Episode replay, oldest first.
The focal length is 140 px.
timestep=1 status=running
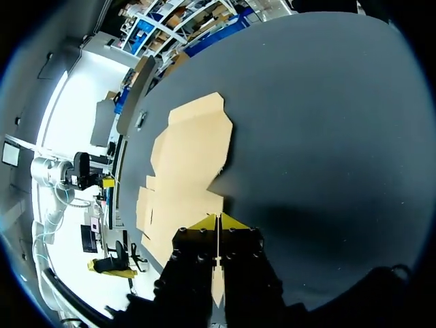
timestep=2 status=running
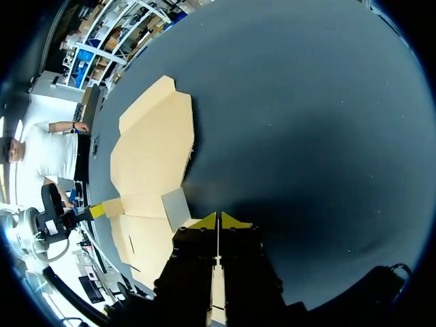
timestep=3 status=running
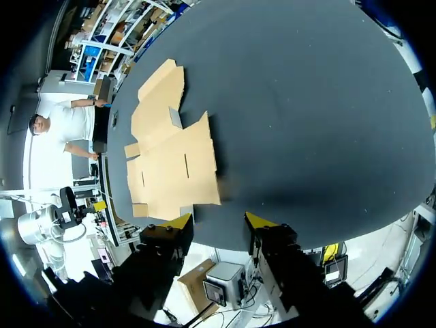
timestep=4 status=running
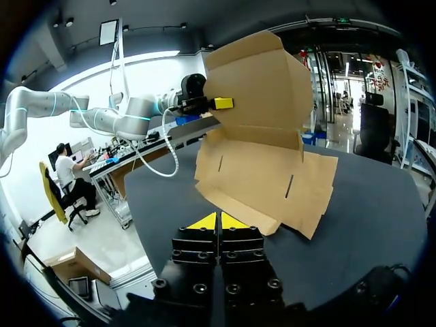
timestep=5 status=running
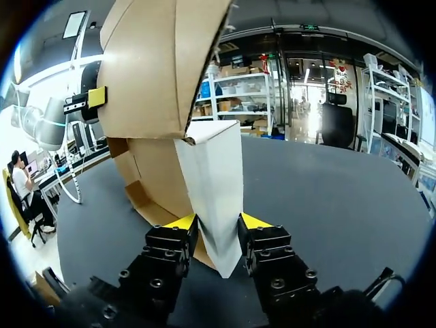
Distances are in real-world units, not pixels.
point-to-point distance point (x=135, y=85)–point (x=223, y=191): 9.3 centimeters
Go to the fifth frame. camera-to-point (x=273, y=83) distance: 222.5 centimeters
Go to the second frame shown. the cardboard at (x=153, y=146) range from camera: 19.5 centimeters
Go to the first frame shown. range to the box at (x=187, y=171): 26.4 centimeters
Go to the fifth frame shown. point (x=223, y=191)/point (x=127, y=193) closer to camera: point (x=223, y=191)
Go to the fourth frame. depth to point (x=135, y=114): 39.1 centimeters
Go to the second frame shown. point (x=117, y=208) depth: 23.4 centimeters
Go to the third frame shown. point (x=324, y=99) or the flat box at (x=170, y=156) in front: point (x=324, y=99)
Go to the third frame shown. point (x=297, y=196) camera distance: 15.3 centimeters
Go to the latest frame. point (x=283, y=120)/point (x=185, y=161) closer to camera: point (x=185, y=161)
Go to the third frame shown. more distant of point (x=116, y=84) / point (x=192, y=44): point (x=116, y=84)
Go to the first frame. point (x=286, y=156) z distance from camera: 15.4 centimeters
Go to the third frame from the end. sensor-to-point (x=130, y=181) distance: 39.5 centimeters
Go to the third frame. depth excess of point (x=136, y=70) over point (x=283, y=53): 30.9 centimeters
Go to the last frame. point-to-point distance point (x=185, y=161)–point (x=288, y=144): 47.2 centimeters
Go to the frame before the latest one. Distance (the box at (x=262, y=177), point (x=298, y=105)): 15.9 centimeters
